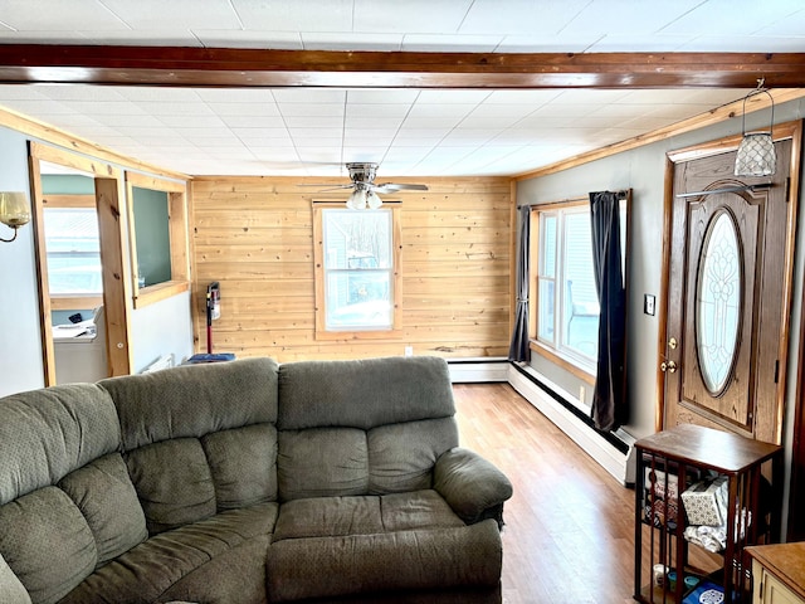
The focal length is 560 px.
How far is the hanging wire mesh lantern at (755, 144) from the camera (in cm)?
223.1
